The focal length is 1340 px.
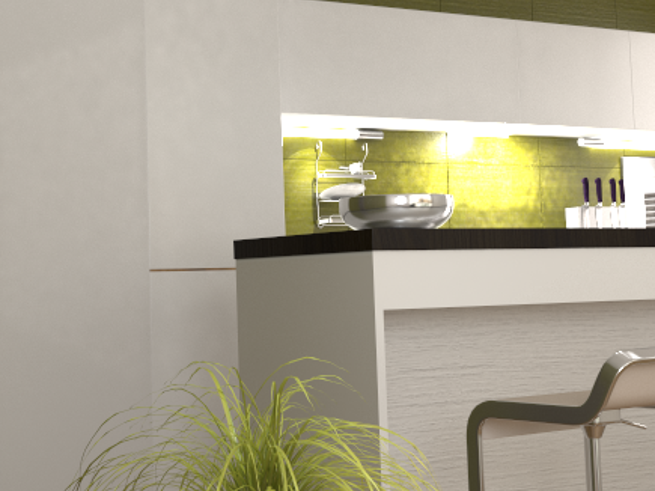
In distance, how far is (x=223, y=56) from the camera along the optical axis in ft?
15.0

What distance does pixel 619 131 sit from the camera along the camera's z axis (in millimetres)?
5943

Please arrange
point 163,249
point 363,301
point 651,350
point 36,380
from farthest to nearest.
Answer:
point 163,249
point 36,380
point 363,301
point 651,350

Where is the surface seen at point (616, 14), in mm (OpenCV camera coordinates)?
(1346, -1084, 6323)

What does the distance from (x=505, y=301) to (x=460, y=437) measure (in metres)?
0.41

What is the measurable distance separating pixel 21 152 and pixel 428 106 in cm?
176

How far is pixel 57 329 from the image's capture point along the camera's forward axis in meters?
4.19

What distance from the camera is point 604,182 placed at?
6.22m

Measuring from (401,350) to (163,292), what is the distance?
3.81ft

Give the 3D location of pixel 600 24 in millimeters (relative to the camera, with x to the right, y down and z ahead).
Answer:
(1257, -1024, 6258)

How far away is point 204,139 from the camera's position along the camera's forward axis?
452 cm

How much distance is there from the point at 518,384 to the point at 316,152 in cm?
186

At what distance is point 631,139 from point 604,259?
9.09 feet

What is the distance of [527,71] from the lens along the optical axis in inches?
218

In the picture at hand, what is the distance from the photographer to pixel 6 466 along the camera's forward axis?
4082 millimetres

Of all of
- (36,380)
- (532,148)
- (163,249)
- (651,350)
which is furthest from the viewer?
(532,148)

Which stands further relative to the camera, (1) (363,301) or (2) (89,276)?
(2) (89,276)

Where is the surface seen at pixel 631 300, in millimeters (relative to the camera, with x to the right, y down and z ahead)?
(880, 156, 3995)

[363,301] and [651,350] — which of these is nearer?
[651,350]

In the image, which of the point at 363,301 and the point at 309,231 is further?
the point at 309,231

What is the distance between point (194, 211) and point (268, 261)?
931mm

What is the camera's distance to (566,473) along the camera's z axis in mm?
3821

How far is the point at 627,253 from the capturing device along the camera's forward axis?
3.70 metres
